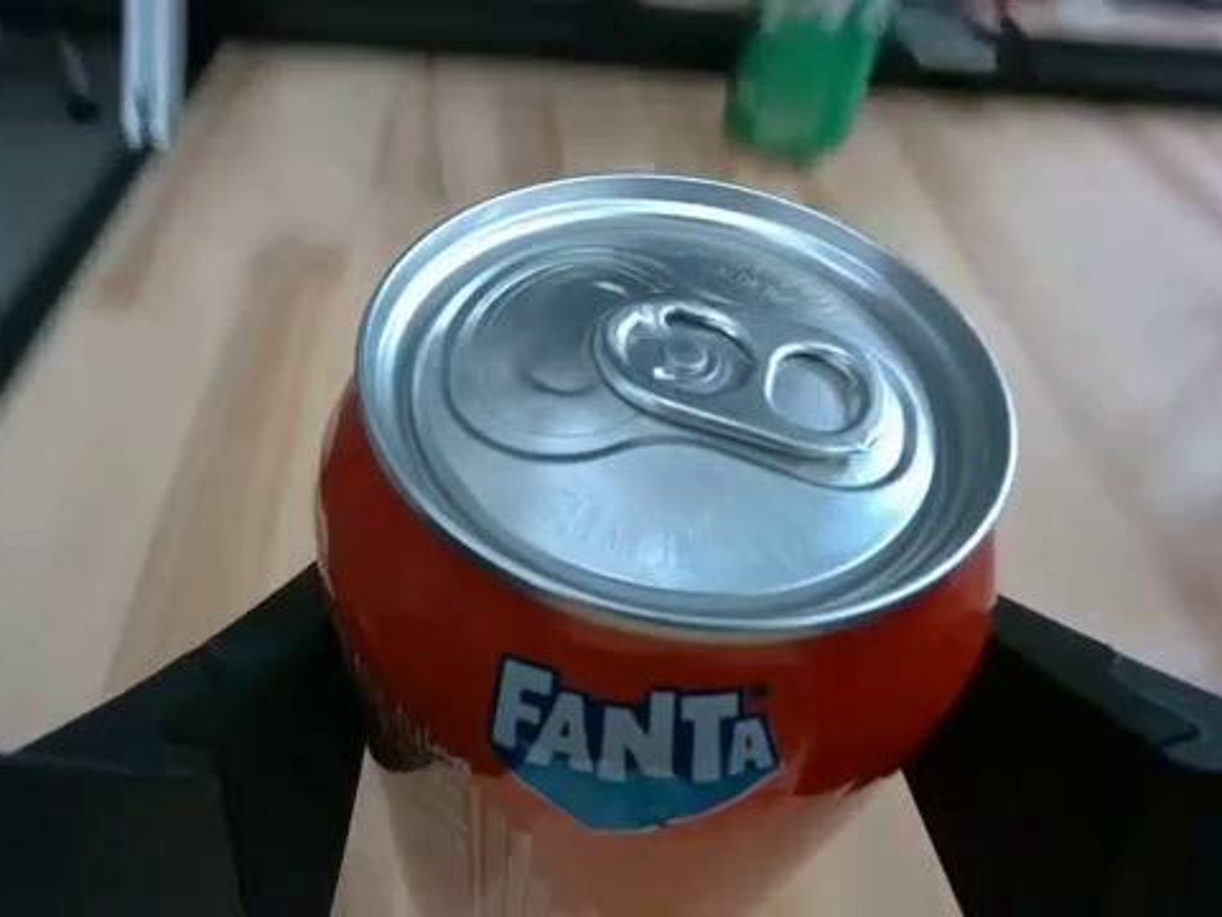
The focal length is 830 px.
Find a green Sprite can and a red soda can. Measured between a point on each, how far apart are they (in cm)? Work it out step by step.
Green Sprite can: at (803, 77), depth ≈ 38.8 cm
Red soda can: at (670, 447), depth ≈ 6.8 cm
Offset in the image plane ≈ 20.4 cm
Depth offset = 38.8 − 6.8 = 32.0 cm
Distance = √(offset in the image plane² + depth offset²) = √(20.4² + 32.0²) = 37.9 cm
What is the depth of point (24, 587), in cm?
22.0
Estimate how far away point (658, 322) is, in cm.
7.7
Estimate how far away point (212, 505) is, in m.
0.24
